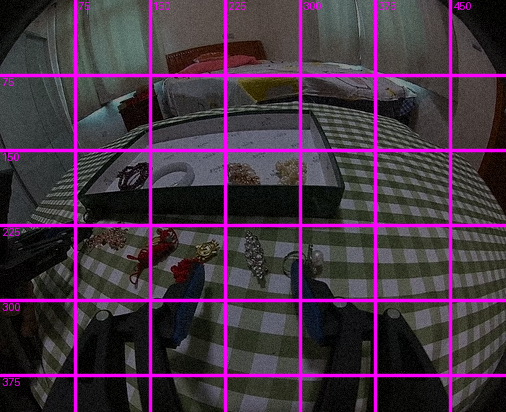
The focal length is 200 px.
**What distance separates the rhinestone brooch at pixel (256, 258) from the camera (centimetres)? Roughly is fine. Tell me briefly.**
Somewhere near 14 centimetres.

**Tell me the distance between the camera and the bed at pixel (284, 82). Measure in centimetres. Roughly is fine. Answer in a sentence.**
The depth is 52 centimetres.

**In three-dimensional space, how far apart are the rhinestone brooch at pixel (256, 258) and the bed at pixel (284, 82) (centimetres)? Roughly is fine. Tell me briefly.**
About 61 centimetres, straight-line.

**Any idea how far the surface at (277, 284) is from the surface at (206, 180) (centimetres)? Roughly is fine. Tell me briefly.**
Around 15 centimetres.

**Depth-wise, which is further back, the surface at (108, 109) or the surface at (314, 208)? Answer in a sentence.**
It would be the surface at (108, 109).

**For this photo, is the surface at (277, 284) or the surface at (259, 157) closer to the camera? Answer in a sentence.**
That would be the surface at (277, 284).

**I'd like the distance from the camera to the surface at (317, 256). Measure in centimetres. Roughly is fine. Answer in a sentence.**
The camera is 12 centimetres from the surface at (317, 256).

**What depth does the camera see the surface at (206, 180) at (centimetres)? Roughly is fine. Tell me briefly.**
About 23 centimetres from the camera.

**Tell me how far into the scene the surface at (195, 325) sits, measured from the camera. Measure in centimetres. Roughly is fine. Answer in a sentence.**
Its depth is about 11 centimetres.

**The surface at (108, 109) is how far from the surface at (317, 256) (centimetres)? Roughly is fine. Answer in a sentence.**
That's roughly 274 centimetres.

